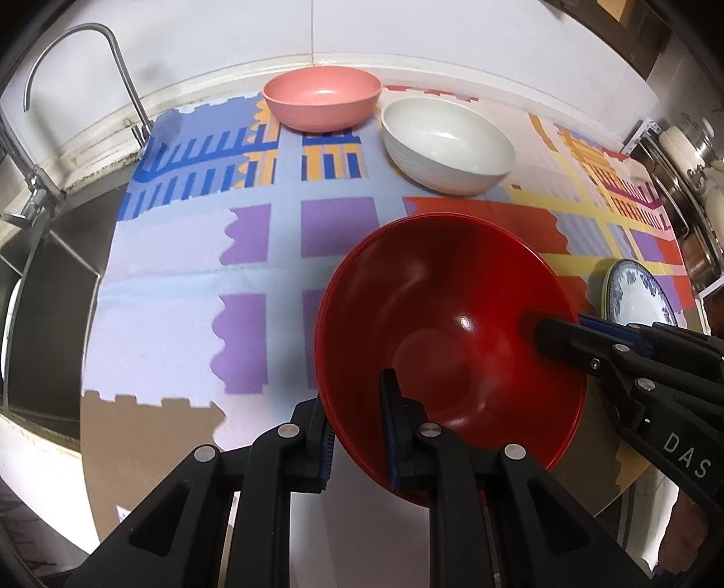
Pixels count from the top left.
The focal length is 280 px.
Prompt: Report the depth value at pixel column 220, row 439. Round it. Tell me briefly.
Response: It's roughly 0.14 metres from the lens.

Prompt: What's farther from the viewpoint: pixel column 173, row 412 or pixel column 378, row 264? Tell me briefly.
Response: It would be pixel column 173, row 412.

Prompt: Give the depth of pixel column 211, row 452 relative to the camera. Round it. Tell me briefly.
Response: Roughly 0.06 metres from the viewpoint.

